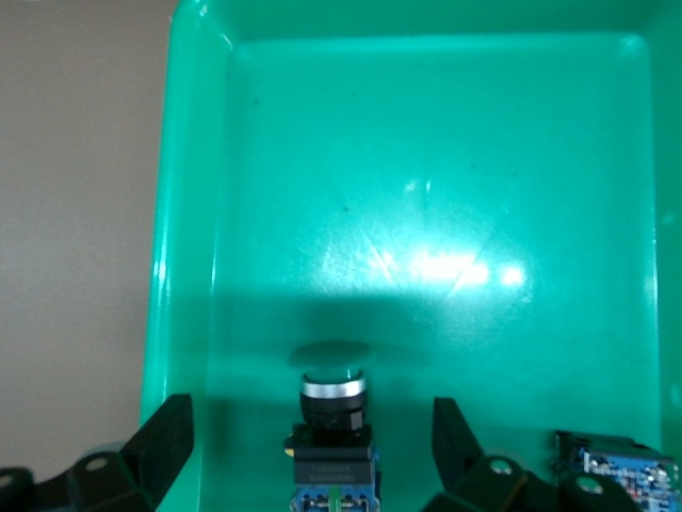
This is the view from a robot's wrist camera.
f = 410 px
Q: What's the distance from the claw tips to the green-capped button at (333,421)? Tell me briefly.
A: Measured from the fingertips, the green-capped button at (333,421) is 0.011 meters away.
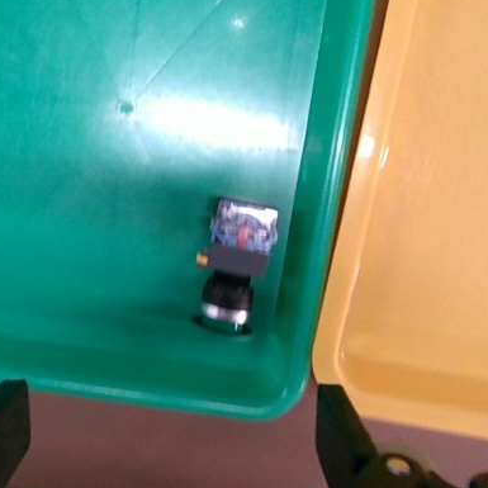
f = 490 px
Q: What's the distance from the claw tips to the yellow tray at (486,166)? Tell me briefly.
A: Measured from the fingertips, the yellow tray at (486,166) is 0.232 meters away.
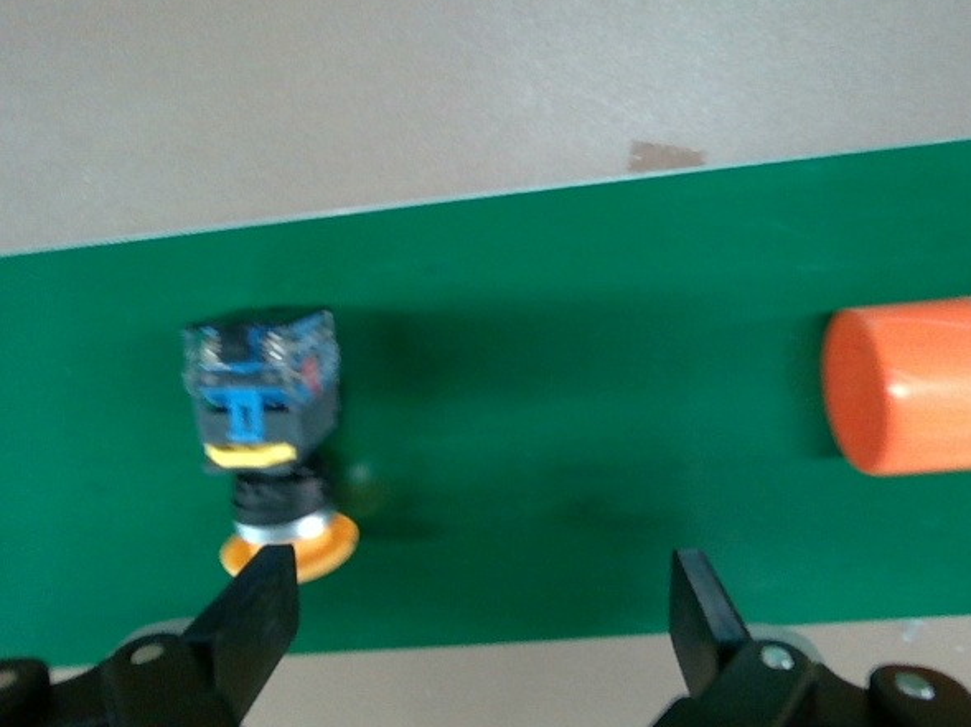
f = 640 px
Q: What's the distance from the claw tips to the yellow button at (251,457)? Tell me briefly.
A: Measured from the fingertips, the yellow button at (251,457) is 0.070 meters away.
